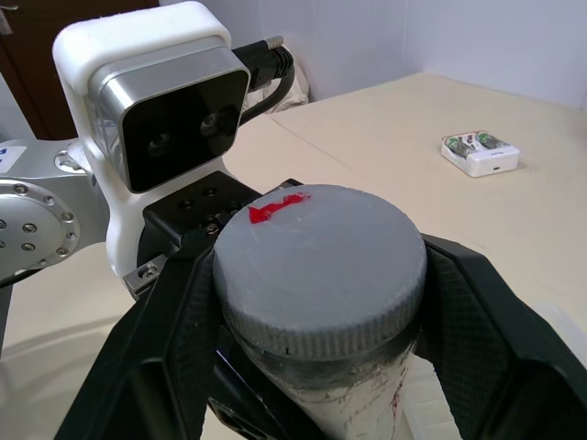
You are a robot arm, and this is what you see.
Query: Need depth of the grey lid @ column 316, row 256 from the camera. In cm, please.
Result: 7.9 centimeters
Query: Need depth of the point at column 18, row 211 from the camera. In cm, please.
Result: 16.3 centimeters
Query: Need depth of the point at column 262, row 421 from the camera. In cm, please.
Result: 8.9 centimeters
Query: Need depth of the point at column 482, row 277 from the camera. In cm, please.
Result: 6.9 centimeters
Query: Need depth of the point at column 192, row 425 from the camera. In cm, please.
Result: 6.7 centimeters
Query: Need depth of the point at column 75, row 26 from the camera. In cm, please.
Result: 9.1 centimeters
